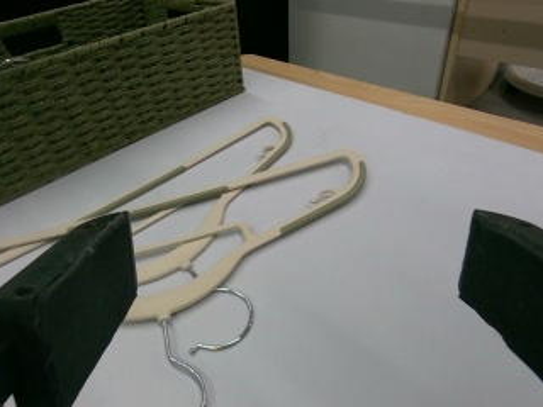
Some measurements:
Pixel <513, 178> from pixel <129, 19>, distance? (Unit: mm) 615 mm
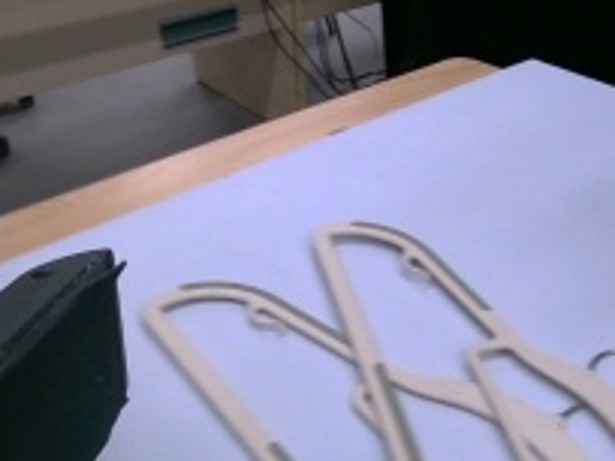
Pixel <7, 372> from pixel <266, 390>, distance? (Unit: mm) 287 mm
